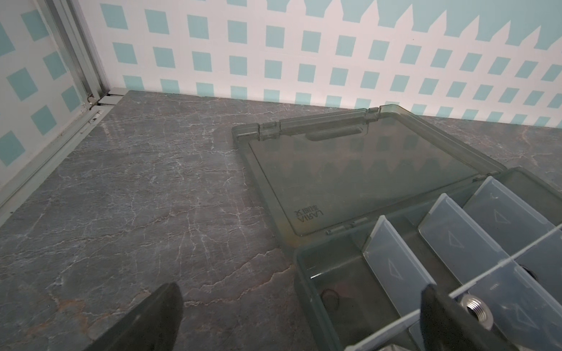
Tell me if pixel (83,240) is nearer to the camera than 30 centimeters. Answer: Yes
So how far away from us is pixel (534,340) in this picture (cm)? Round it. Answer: 17
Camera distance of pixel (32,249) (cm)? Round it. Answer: 21
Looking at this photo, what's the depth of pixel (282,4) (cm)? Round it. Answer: 36
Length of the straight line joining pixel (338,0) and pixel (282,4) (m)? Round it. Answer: 0.09
